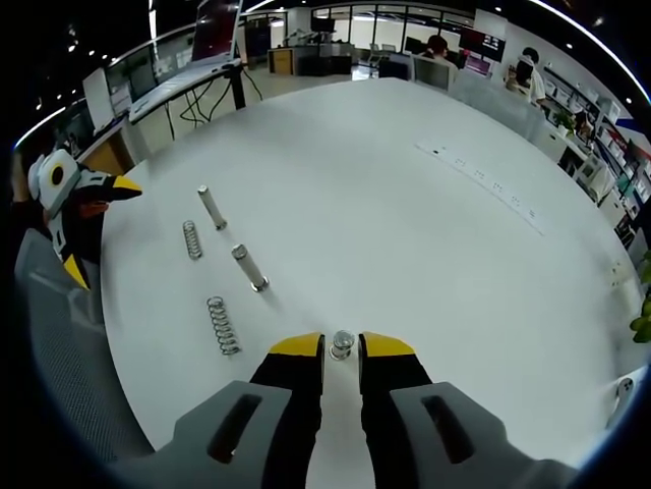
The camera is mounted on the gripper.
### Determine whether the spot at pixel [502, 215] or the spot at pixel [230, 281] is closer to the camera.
The closer one is the spot at pixel [230, 281].

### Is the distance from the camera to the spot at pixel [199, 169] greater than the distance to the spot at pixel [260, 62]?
Nope.

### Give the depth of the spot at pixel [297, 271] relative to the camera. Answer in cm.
Approximately 19.6cm.

